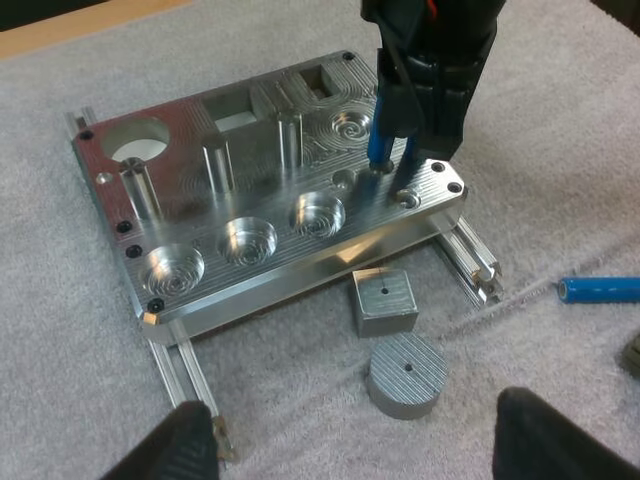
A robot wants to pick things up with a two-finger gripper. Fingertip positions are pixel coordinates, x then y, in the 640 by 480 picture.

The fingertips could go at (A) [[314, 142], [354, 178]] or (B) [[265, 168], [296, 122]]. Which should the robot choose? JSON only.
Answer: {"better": "B", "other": "finger_hits_object"}

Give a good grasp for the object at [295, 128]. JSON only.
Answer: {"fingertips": [[263, 149], [316, 148]]}

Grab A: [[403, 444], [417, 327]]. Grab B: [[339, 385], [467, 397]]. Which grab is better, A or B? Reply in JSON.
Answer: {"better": "B", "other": "blocked"}

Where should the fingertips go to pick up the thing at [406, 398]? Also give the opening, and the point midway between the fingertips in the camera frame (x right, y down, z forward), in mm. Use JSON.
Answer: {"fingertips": [[353, 364], [456, 400]], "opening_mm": 71, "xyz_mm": [48, 88, 408]}

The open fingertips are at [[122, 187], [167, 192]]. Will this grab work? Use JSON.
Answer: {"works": true}

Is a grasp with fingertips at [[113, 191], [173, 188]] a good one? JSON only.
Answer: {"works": true}

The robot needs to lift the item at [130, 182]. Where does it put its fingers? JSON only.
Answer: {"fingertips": [[112, 205], [170, 188]]}

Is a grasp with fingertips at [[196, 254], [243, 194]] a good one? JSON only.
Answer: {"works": false, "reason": "misses"}

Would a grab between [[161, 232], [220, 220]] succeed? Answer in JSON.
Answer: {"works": false, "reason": "misses"}

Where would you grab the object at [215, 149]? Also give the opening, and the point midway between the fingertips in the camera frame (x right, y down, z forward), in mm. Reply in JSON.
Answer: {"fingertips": [[192, 177], [246, 168]], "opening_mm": 38, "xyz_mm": [-79, -55, 426]}

